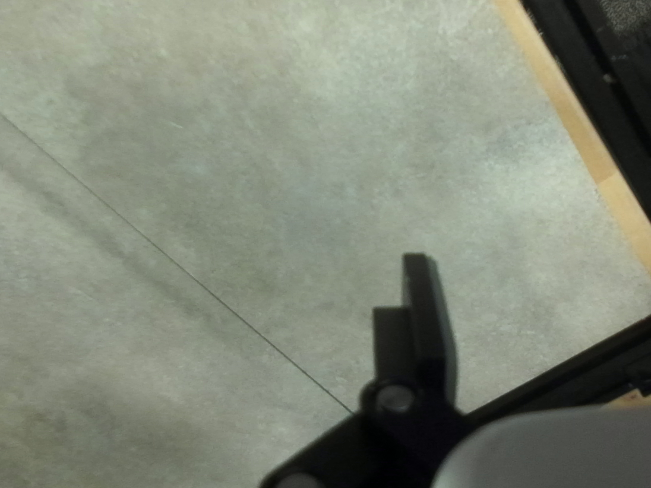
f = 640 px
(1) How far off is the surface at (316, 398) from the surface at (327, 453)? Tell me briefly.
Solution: About 9.0in, straight-line.
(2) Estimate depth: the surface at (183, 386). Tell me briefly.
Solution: Depth: 12.7in.
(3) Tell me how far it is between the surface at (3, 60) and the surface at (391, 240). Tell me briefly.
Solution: roughly 6.2in
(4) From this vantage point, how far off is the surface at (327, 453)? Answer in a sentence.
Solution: The depth is 4.0in.
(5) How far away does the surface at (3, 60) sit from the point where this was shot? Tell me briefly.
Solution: Roughly 9.3in.
